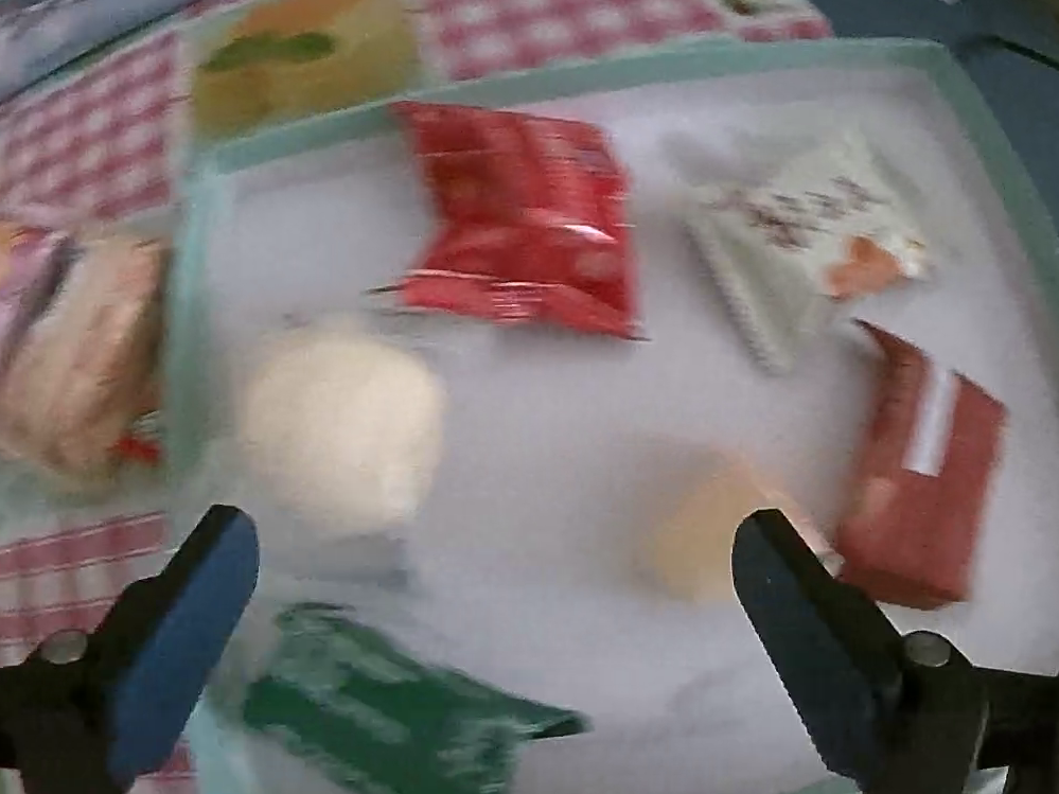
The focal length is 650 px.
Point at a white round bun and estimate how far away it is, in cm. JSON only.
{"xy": [347, 421], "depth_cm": 15.7}
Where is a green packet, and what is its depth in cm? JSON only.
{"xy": [405, 728], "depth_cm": 13.7}
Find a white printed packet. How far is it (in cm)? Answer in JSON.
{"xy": [808, 230], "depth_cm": 18.0}
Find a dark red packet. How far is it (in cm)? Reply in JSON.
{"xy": [924, 474], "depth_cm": 14.2}
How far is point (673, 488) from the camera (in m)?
0.176
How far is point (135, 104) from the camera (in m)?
0.273
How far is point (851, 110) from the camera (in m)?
0.217
